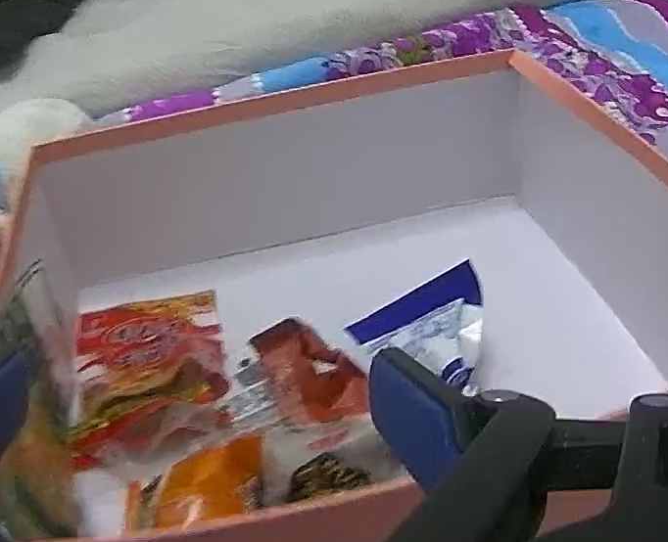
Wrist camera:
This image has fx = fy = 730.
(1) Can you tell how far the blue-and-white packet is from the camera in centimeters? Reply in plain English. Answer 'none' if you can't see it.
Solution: Measured from the camera, the blue-and-white packet is 38.0 centimetres away.
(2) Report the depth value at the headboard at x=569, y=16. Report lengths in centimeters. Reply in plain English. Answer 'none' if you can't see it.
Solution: none
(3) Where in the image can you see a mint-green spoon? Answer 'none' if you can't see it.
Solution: none
